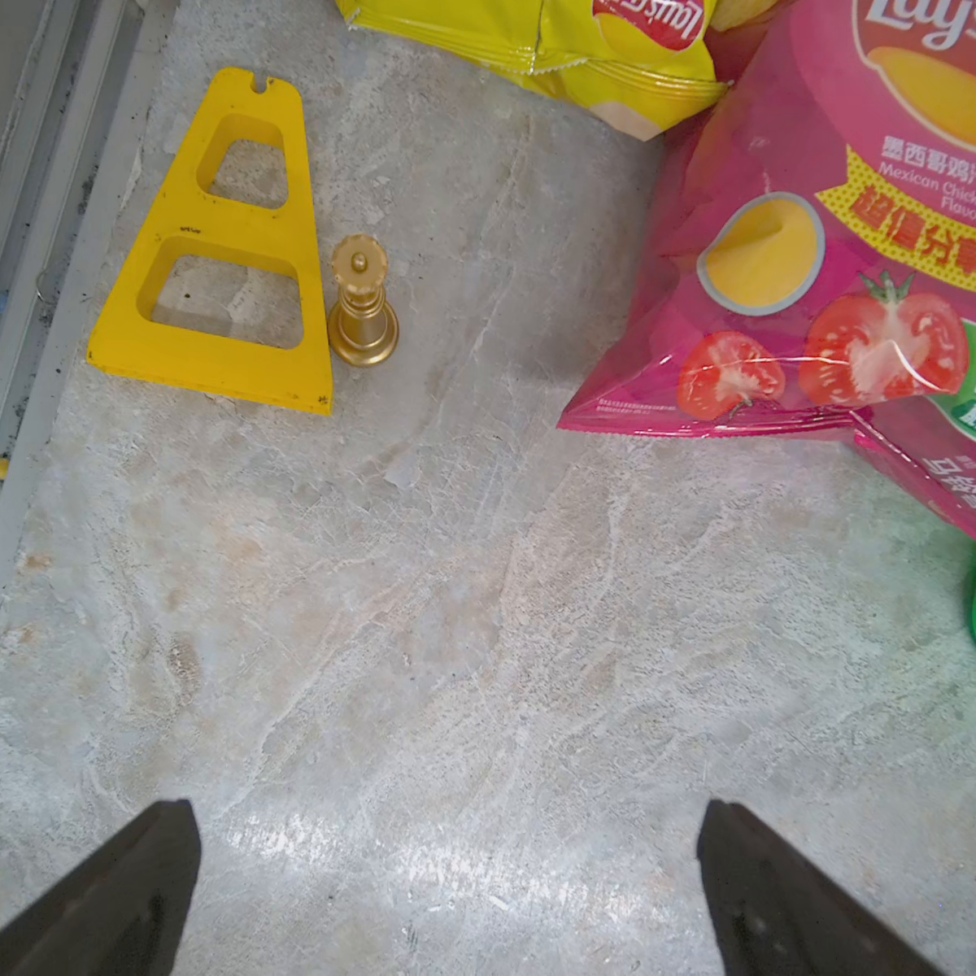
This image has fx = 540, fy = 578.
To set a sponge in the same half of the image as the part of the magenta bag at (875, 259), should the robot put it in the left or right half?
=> Right
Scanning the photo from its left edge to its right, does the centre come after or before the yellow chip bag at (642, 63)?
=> Before
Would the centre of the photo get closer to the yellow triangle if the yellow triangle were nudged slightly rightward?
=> Yes
